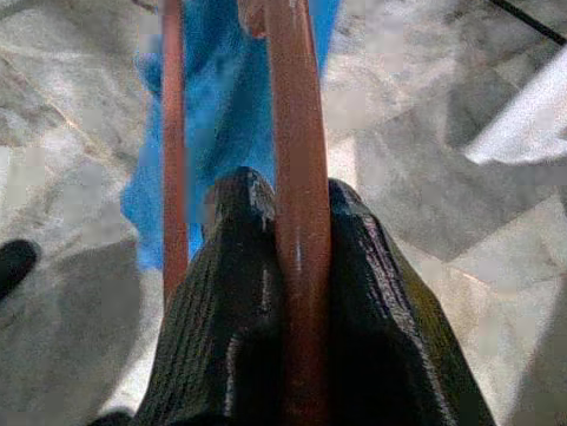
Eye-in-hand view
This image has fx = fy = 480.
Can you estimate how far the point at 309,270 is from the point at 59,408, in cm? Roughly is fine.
76

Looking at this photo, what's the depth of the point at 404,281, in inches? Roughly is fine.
3

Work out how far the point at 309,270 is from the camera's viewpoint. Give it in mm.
68

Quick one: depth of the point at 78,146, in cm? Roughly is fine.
81

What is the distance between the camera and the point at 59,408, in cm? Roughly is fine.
70

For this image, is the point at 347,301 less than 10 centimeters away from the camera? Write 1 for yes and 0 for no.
1

